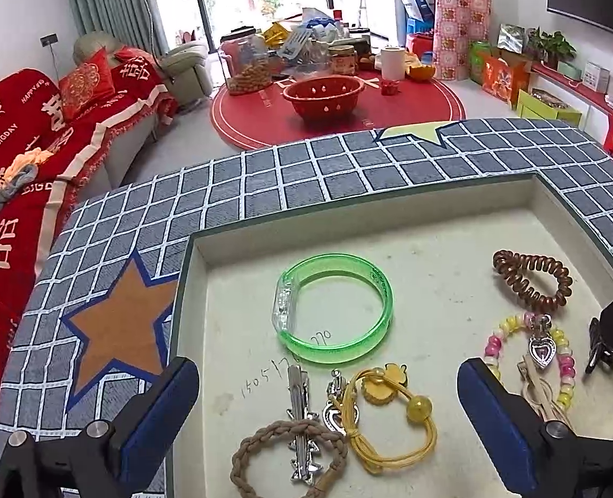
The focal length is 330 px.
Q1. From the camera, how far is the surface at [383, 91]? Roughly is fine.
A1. approx. 77 centimetres

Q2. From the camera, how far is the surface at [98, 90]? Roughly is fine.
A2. approx. 147 centimetres

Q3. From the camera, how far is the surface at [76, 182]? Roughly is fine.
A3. approx. 90 centimetres

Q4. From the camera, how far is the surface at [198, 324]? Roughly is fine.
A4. approx. 20 centimetres

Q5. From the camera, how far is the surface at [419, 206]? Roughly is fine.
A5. approx. 23 centimetres

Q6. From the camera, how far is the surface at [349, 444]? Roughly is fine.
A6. approx. 14 centimetres

